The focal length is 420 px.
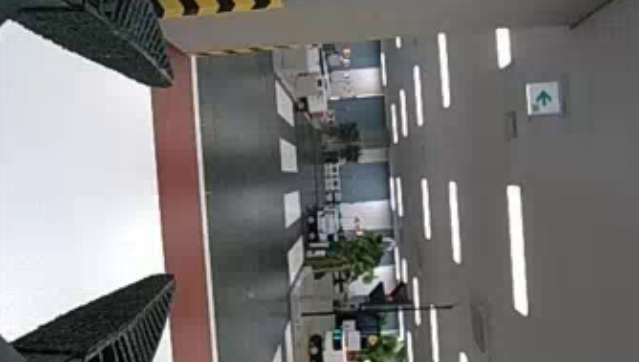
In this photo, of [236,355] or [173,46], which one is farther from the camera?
[236,355]

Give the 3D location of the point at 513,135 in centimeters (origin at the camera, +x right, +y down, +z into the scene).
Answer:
(186.1, -44.1, 390.5)

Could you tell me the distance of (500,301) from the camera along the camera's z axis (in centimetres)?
462.7

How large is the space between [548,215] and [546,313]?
866 mm

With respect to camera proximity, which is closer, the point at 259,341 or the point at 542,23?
the point at 542,23

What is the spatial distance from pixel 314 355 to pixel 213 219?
5.159 m

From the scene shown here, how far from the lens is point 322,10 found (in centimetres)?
232.5

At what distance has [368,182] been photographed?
9.939m

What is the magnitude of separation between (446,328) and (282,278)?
3.213 meters

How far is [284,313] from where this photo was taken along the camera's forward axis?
5995 millimetres

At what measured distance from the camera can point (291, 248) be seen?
704.9 centimetres

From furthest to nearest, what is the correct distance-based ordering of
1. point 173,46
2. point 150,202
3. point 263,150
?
1. point 263,150
2. point 173,46
3. point 150,202

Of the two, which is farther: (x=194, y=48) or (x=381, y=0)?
(x=194, y=48)

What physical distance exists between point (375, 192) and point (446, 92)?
3956 millimetres

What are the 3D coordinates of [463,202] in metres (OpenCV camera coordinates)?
(2.060, 0.299, 5.852)

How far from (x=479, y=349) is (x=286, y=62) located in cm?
534.2

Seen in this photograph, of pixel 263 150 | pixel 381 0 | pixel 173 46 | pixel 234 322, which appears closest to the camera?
pixel 381 0

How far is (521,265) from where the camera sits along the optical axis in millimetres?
3924

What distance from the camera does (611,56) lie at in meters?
2.410

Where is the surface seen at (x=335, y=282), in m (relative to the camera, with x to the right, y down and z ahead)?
(0.363, 2.222, 9.123)

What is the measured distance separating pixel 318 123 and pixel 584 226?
7895 millimetres

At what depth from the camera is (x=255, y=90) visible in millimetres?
5284

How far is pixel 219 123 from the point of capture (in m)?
3.710
